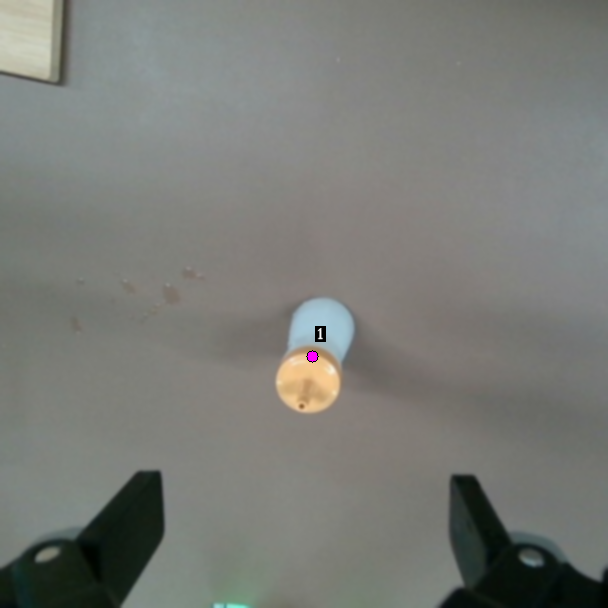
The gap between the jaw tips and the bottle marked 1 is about 23.7 cm.
